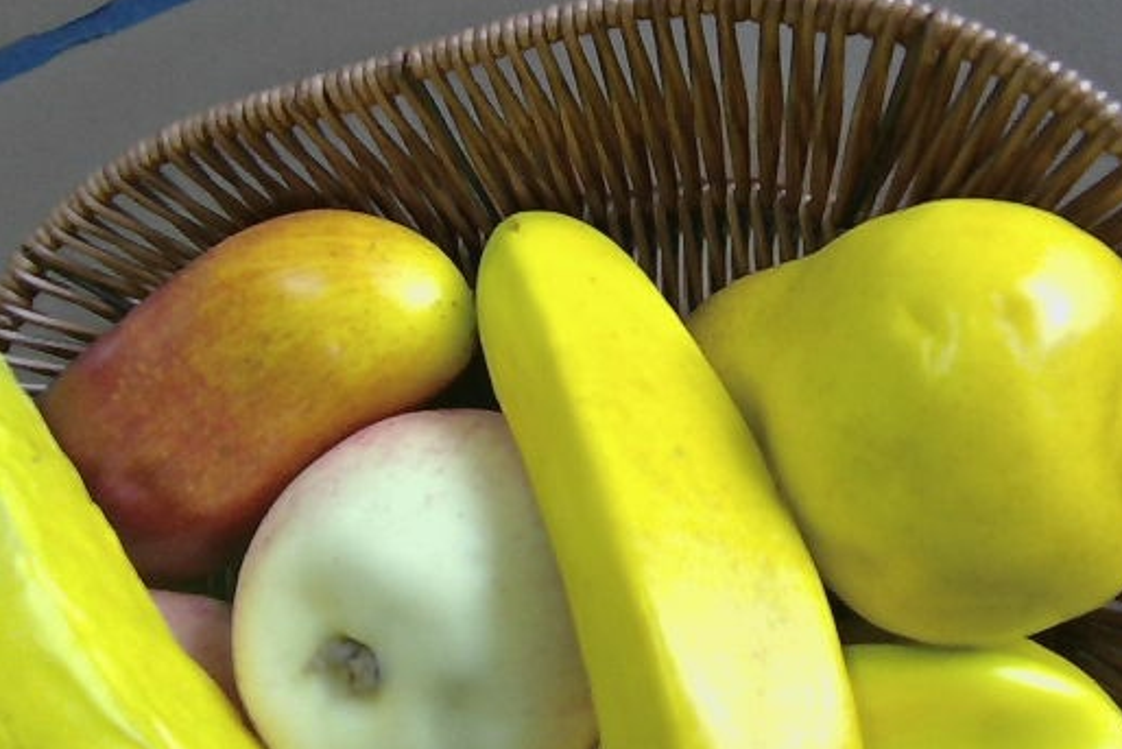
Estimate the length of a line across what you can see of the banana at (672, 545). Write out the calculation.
Actual size ≈ 3.8 cm
Opposite edges: (561, 570), (791, 520)
Size in pixels = sqrt((791 - 561)^2 + (570 - 520)^2) = 235 px
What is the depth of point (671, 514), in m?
0.157
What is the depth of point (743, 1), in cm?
19.5
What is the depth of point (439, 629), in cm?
17.6
